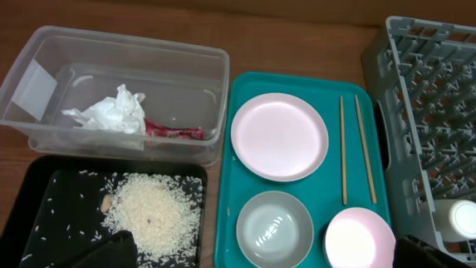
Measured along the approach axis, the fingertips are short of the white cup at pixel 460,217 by 24.5 centimeters.
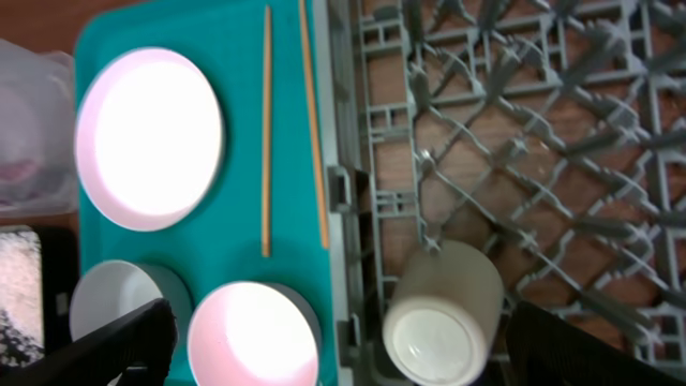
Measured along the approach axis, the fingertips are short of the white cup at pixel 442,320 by 6.6 centimeters.
